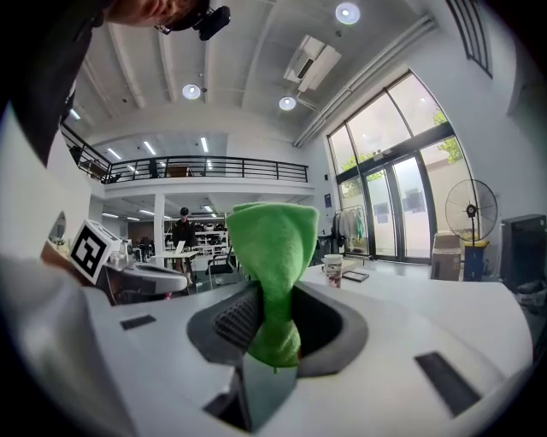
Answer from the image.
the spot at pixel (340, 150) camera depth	3.89 m
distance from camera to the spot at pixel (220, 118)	4.03 m
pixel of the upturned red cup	Not visible
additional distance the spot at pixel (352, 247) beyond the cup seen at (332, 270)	3.20 m
